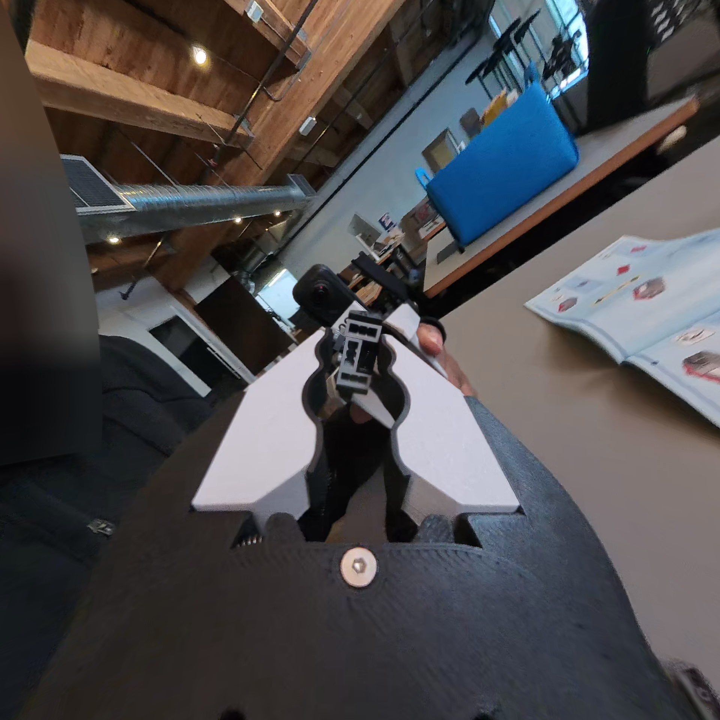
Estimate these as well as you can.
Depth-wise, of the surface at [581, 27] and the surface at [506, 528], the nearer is the surface at [506, 528].
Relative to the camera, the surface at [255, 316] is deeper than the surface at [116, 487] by 217.0 centimetres.
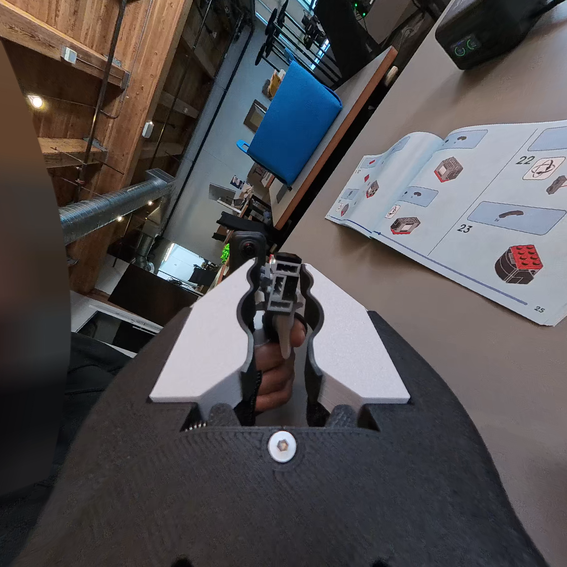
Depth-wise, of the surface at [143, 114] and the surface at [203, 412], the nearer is the surface at [203, 412].
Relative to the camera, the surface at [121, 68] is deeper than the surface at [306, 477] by 349.9 centimetres.
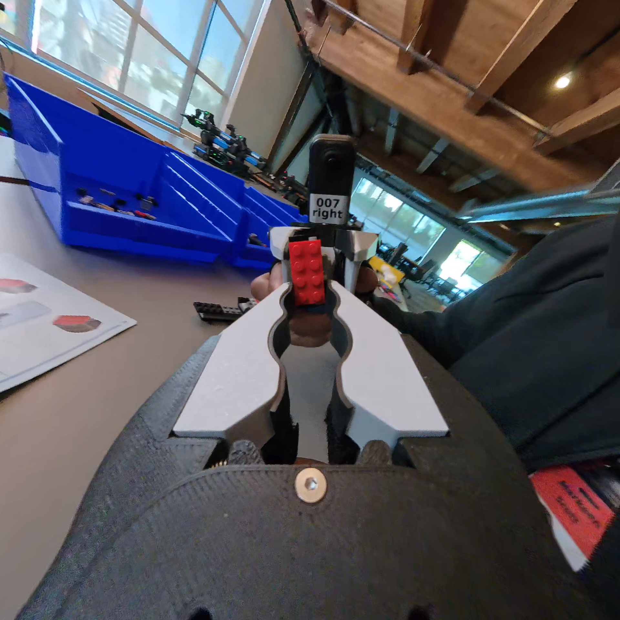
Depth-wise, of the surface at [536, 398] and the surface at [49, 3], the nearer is the surface at [536, 398].
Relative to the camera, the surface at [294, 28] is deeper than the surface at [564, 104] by 73.3 centimetres.
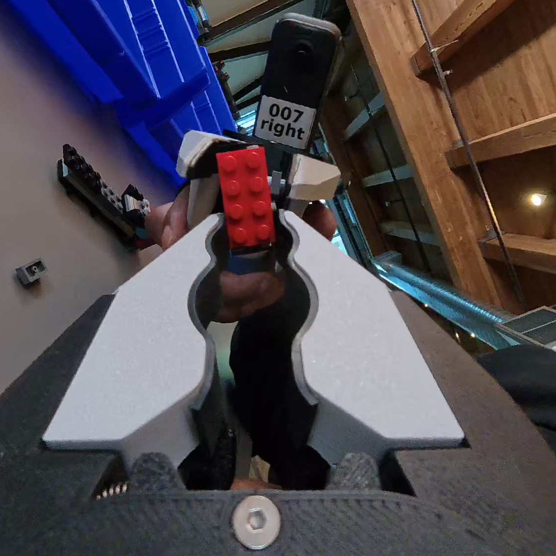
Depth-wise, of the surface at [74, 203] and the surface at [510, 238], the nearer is the surface at [74, 203].
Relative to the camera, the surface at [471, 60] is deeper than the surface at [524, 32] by 76.5 centimetres.
